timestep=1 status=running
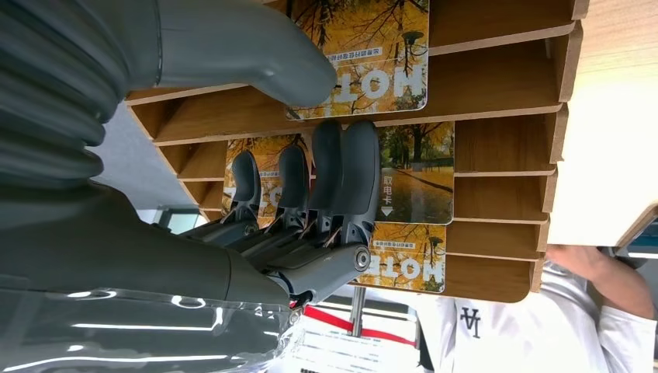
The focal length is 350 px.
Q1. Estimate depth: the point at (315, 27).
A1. 13.9cm

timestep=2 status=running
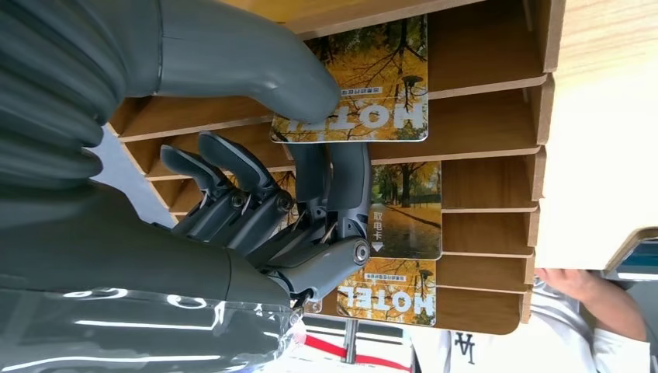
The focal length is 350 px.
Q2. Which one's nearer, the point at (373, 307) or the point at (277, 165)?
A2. the point at (277, 165)

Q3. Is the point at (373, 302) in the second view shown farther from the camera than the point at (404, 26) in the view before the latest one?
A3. yes

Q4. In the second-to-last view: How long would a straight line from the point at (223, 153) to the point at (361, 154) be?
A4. 10.7cm

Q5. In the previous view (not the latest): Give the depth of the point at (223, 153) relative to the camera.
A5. 21.4cm

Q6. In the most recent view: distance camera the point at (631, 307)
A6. 74.4cm

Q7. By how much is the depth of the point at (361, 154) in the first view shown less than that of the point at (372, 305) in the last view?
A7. 5.4cm

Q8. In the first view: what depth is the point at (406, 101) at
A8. 12.3cm

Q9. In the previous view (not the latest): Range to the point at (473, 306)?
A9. 95.7cm

